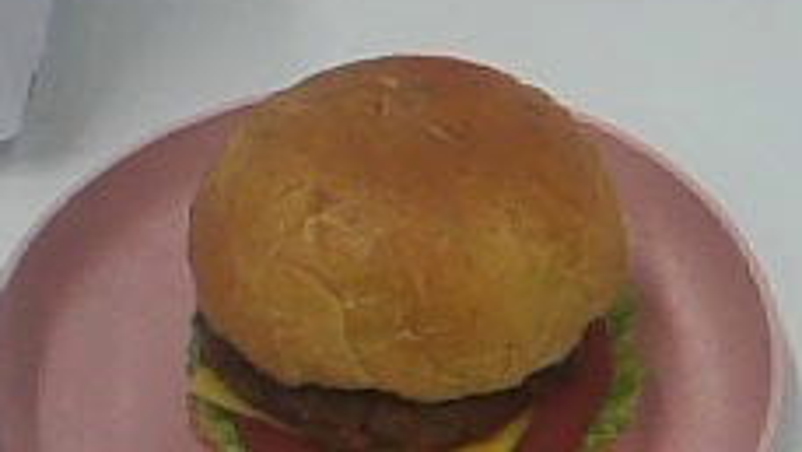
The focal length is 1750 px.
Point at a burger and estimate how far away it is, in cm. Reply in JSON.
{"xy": [411, 338], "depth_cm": 37.7}
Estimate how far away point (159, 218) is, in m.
0.492
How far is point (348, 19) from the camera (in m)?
0.587
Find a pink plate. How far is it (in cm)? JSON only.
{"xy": [92, 450], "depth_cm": 44.3}
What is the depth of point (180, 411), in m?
0.457
